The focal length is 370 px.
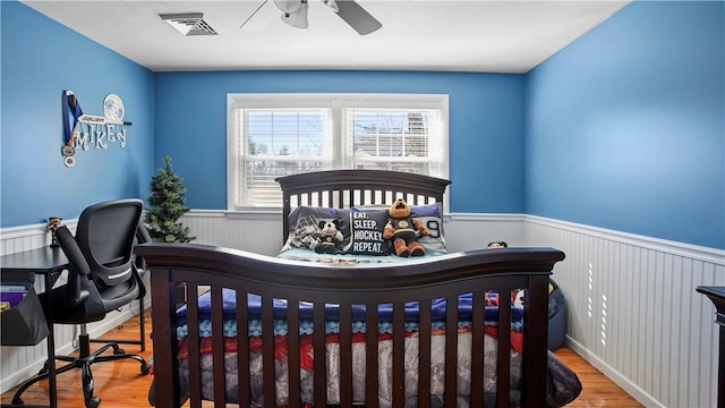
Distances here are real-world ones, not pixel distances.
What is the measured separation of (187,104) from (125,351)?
2.40 m

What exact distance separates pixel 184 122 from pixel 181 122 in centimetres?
2

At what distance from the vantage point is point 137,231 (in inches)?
103

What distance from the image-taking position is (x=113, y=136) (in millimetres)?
3301

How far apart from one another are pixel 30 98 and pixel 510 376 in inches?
128

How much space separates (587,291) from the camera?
2830 mm

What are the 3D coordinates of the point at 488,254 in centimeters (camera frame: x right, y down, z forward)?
(40, 16, 117)

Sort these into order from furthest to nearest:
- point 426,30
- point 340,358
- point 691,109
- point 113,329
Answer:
point 113,329, point 426,30, point 691,109, point 340,358

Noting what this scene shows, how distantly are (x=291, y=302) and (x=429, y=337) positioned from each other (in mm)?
457

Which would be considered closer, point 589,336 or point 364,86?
point 589,336

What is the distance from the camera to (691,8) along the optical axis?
6.34ft

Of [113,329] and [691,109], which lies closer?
[691,109]

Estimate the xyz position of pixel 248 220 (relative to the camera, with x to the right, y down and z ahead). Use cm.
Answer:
(-119, 17, 389)

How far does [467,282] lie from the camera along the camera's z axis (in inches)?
47.6

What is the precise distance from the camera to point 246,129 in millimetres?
3918

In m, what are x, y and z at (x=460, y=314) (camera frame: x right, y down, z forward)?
(0.33, 0.37, 1.26)

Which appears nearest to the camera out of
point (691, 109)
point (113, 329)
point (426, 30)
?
point (691, 109)

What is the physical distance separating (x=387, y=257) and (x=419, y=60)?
190 centimetres

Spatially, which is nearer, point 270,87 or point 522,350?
point 522,350

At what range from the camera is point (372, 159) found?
3.86 meters

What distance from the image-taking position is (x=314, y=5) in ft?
7.90

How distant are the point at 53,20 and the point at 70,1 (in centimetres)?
43

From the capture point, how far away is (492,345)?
4.11 feet
